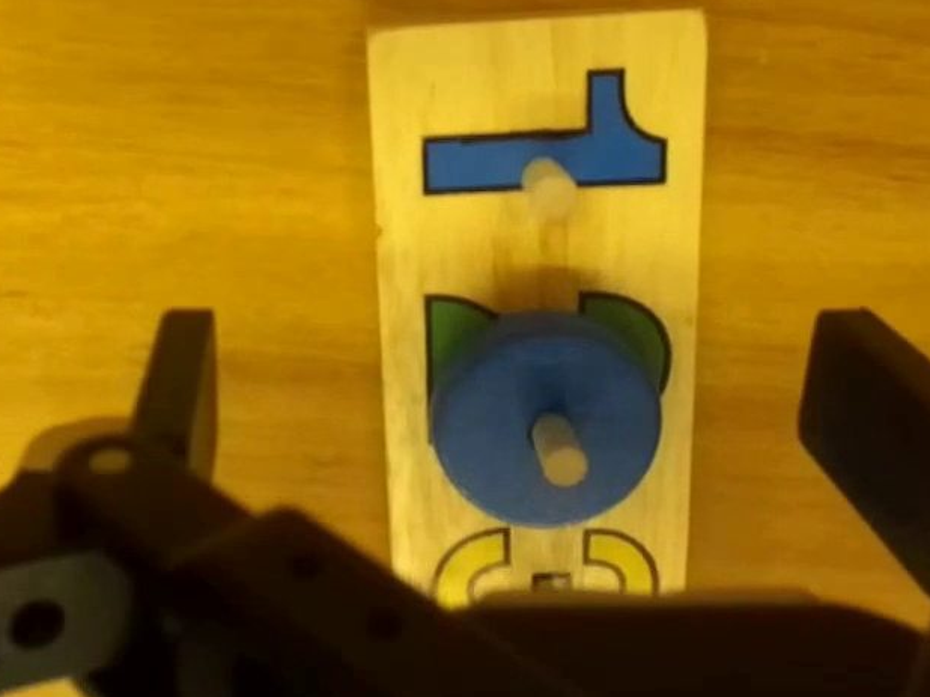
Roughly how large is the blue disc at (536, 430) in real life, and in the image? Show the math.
True size ≈ 3.8 cm
Edge pixels: (469, 498), (624, 343)
Size in pixels = √((624 − 469)² + (498 − 343)²) = 219 px
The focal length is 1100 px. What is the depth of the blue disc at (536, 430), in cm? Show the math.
Depth = focal length × true size ÷ size in pixels = 1100 × 3.8 ÷ 219 = 19.1 cm
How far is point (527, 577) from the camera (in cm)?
20.9
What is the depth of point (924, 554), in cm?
13.2
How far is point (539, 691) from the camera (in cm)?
7.4
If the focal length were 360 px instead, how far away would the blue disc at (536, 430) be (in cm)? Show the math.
Depth = focal length × true size ÷ size in pixels = 360 × 3.8 ÷ 219 = 6.2 cm
